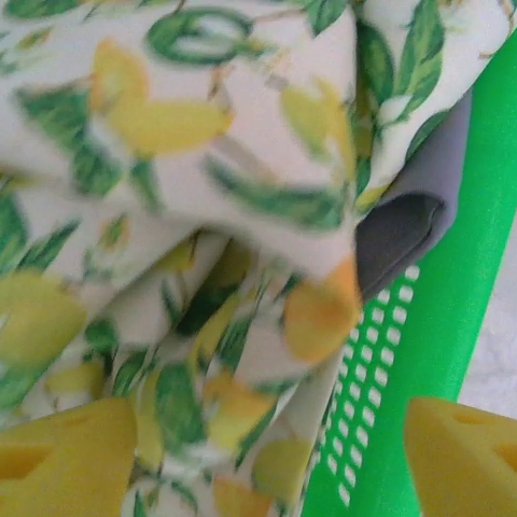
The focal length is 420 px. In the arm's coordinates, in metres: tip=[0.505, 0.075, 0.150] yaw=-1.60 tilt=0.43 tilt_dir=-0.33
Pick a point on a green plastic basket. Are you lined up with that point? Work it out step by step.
Green plastic basket: pixel (465, 269)
Where the gripper would land: (269, 419)
Offset right in the picture ≈ 0.062 m
Offset up in the picture ≈ 0.030 m
Picture right, in the arm's axes = (cos(yaw), sin(yaw)) = (cos(-1.60), sin(-1.60)) = (-0.029, -1.000)
Picture up, in the arm's axes = (-sin(yaw), cos(yaw)) = (1.000, -0.029)
Move = offset right × picture right + offset up × picture up = 0.062 × (-0.029, -1.000) + 0.030 × (1.000, -0.029) = (0.028, -0.063) m
Goal = tip + move = (0.505, 0.075) + (0.028, -0.063) = (0.533, 0.012) m
Distance to move = √(0.028² + (-0.063)²) = 0.069 m
Lined up (within 0.02 m)? 0.069 ≥ 0.02, so no
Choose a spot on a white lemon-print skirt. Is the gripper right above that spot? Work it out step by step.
White lemon-print skirt: pixel (144, 194)
Where the gripper would land: (269, 419)
Offset right in the picture ≈ -0.023 m
Offset up in the picture ≈ 0.048 m
Picture right, in the arm's axes = (cos(yaw), sin(yaw)) = (cos(-1.60), sin(-1.60)) = (-0.029, -1.000)
Picture up, in the arm's axes = (-sin(yaw), cos(yaw)) = (1.000, -0.029)
Move = offset right × picture right + offset up × picture up = -0.023 × (-0.029, -1.000) + 0.048 × (1.000, -0.029) = (0.049, 0.022) m
Goal = tip + move = (0.505, 0.075) + (0.049, 0.022) = (0.554, 0.097) m
Distance to move = √(0.049² + 0.022²) = 0.054 m
Lined up (within 0.02 m)? 0.054 ≥ 0.02, so no
